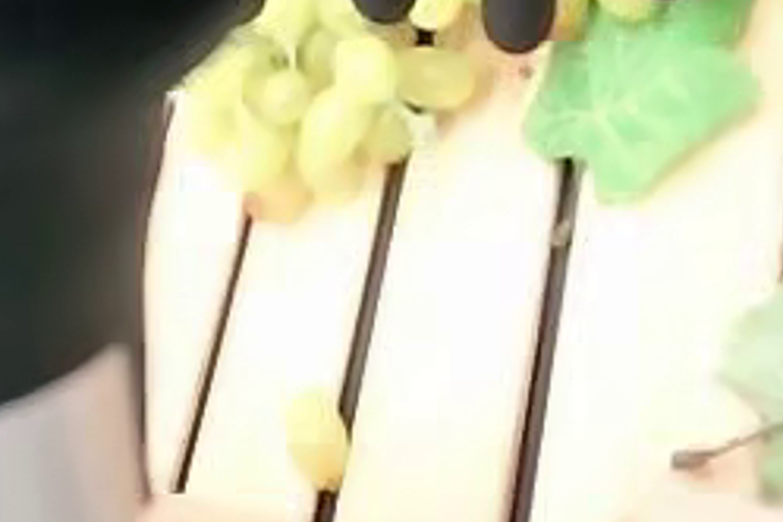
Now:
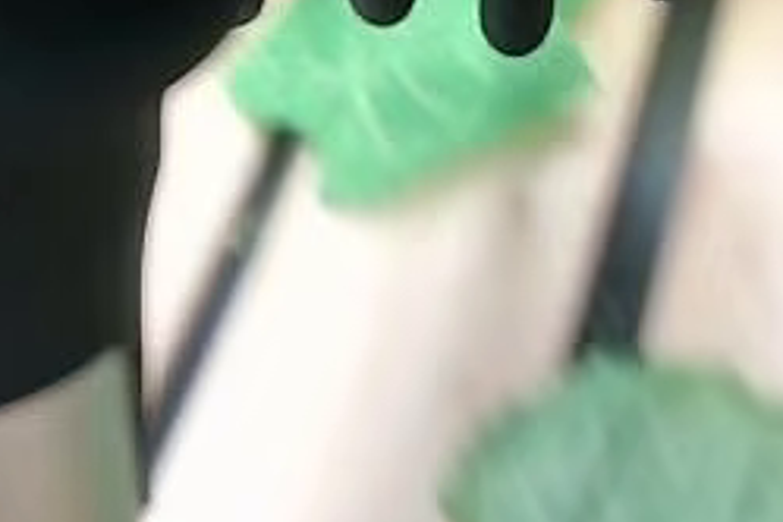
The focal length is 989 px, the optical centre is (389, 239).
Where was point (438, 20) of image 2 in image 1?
[648, 67]
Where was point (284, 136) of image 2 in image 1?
[569, 164]
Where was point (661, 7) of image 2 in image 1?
out of view
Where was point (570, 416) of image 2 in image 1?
out of view
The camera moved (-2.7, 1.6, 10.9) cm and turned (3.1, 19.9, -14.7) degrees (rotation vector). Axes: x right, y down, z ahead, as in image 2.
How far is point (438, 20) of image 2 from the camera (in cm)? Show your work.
Same point in image 1: (648, 67)
Lens distortion: small
Corrected for the turn = (648, 67) rotated by (-3.1, -19.9, 14.7) degrees = (328, 152)
Parallax in y = 152 − 20 = 132 px
Pixels from centre = 152 − 239 = -87 px
Depth = (focal length × move down − pixels from centre × move ahead) / parallax = (989 × 1.6 − (-87) × 10.9) / 132 = (1582.4 − (-948.3)) / 132 = 2530.7 / 132 = 19.2 cm
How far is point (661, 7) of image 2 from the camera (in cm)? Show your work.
Same point in image 1: out of view, so can't triangulate
Depth ≈ 18.2 cm
